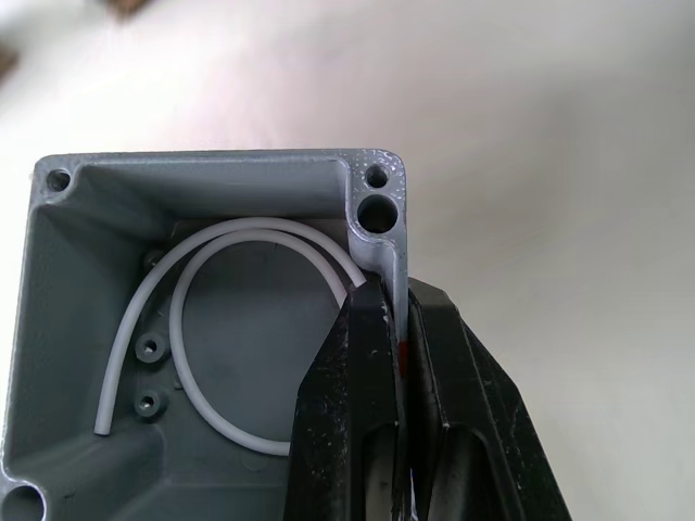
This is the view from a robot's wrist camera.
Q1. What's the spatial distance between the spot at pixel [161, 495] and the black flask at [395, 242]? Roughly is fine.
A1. There isn't a black flask in this view.

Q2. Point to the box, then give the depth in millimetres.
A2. [217, 326], 107 millimetres

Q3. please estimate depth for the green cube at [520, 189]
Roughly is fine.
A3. The camera can't see the green cube from here.

